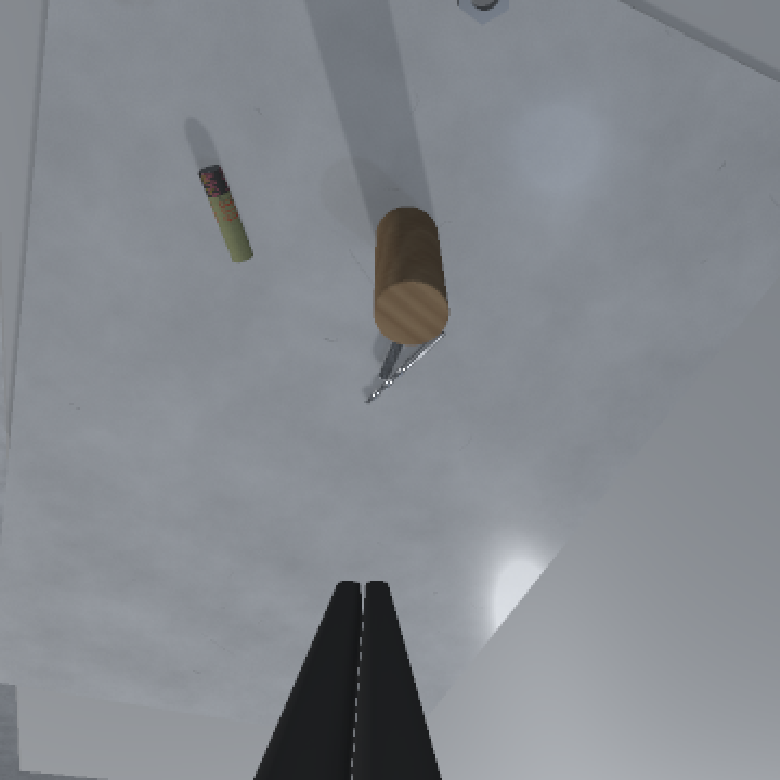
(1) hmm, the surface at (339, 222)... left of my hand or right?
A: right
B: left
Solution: B
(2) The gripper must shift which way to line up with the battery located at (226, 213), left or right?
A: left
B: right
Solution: A
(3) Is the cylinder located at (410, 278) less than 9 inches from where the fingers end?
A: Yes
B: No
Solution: A
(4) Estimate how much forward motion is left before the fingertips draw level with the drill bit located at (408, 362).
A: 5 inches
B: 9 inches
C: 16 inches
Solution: B
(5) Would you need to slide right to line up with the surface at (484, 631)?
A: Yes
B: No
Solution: A
